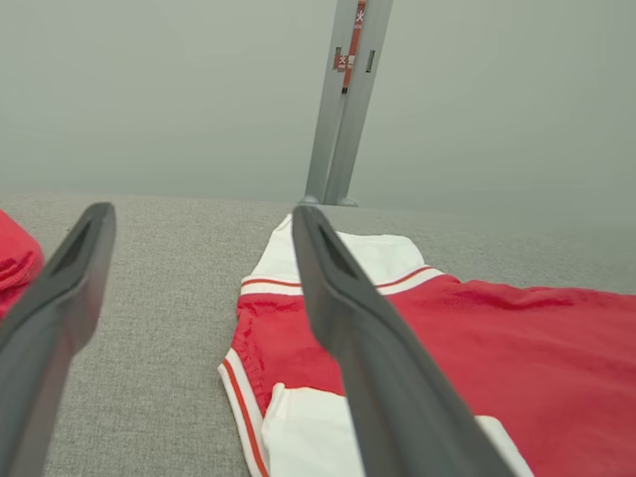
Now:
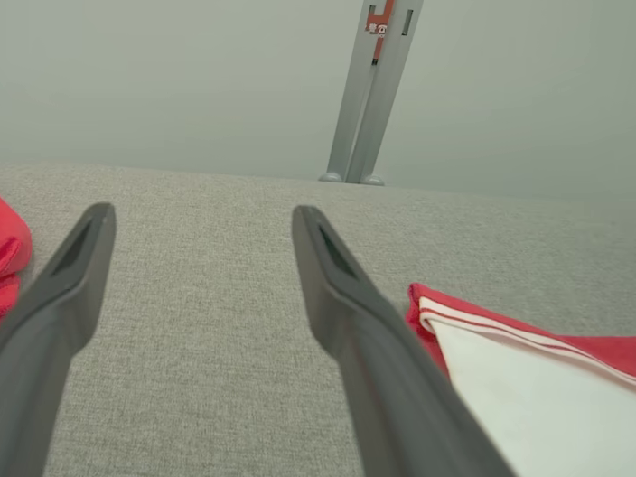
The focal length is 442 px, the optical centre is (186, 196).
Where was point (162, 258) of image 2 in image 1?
[154, 269]
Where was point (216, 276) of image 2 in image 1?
[200, 283]
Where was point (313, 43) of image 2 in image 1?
[286, 80]
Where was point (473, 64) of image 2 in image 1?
[431, 96]
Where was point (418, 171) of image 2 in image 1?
[388, 193]
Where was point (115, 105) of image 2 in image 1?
[108, 137]
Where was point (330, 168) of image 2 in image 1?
[307, 192]
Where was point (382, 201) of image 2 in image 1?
[345, 218]
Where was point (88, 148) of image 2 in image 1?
[83, 177]
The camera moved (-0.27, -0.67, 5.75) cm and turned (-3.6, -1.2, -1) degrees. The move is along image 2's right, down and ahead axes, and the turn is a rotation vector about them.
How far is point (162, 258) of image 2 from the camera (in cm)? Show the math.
Match in image 1: (154, 269)
Lens distortion: small
Without the rotation = (154, 269) rotated by (3.6, 1.2, 1) degrees = (163, 240)
Parallax in y = 240 − 258 = -18 px
Pixels from centre = 240 − 196 = 44 px
Depth = (focal length × move down − pixels from centre × move ahead) ÷ parallax = (442 × (-0.67) − 44 × 5.75) ÷ (-18) = (-296.14 − 253) ÷ (-18) = -549.14 ÷ (-18) = 30.5 cm
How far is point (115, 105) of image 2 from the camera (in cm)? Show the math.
Match in image 1: (108, 137)
Lens distortion: small
Without the rotation = (108, 137) rotated by (3.6, 1.2, 1) degrees = (118, 107)
Parallax in x = 118 − 115 = 3 px, too small to triangulate
Depth by eye ≈ 70.8 cm
